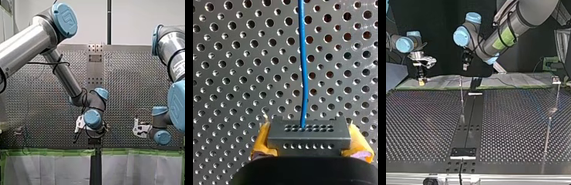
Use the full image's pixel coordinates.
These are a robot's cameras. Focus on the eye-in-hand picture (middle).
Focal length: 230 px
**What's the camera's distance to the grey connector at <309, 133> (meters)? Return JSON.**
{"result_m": 0.114}

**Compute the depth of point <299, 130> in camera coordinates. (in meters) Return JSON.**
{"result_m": 0.117}

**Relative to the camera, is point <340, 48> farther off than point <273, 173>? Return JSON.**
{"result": true}

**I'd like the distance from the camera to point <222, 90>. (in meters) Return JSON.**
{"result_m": 0.284}

